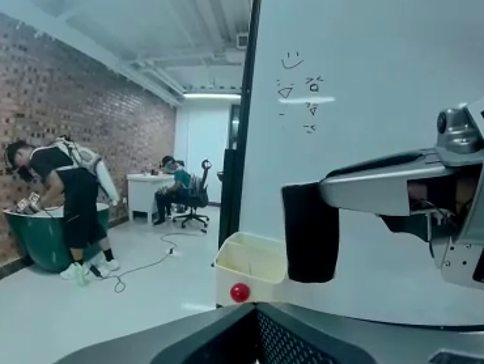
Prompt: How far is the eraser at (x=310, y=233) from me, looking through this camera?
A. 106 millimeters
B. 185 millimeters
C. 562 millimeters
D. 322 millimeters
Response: B. 185 millimeters

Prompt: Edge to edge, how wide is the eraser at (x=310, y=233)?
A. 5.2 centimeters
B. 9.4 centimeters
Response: A. 5.2 centimeters

